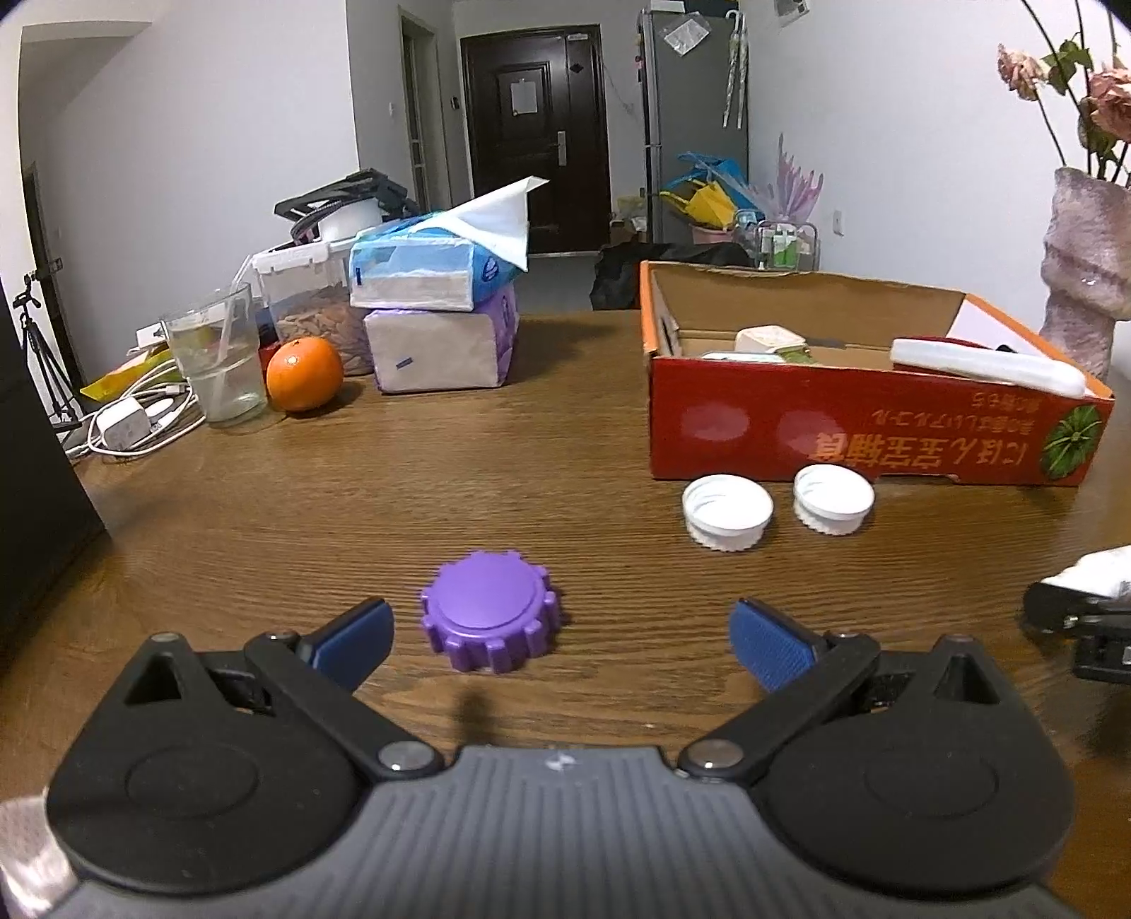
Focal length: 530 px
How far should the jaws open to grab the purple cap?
51 millimeters
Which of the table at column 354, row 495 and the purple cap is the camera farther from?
The table
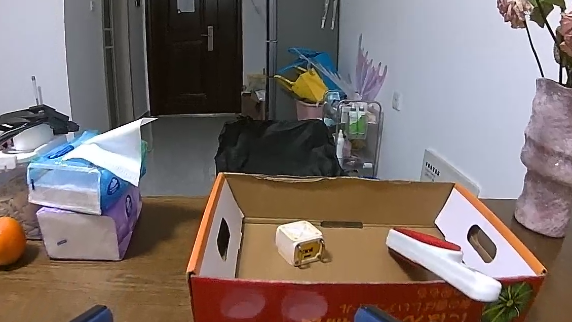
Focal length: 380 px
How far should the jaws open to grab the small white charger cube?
53 millimeters
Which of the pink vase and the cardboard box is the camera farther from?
The pink vase
